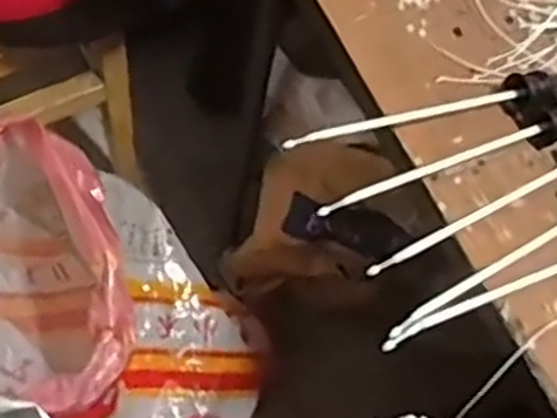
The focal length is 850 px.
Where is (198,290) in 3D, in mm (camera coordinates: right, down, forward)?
(-99, 101, 1043)

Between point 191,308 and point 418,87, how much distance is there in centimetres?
48.0

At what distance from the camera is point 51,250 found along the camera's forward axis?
99.9 cm

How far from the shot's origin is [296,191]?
3.171 ft

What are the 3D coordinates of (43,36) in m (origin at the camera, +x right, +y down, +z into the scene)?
(-0.233, -0.171, 0.823)

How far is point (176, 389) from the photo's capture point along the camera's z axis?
3.317ft

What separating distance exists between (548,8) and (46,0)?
1.413ft

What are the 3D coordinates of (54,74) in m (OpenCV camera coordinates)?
(-0.399, -0.239, 1.481)

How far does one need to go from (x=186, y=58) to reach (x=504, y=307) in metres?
0.793

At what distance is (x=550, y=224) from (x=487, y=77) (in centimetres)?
12.5

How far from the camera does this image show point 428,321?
0.543 metres

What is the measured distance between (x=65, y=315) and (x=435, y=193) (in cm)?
56.0

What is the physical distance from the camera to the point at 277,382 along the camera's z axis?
3.618 ft

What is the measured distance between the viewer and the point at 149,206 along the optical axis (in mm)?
1000

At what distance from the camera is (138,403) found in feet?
3.255

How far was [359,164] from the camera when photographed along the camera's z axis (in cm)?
88.5

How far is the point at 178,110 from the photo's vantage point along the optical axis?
130.9 centimetres
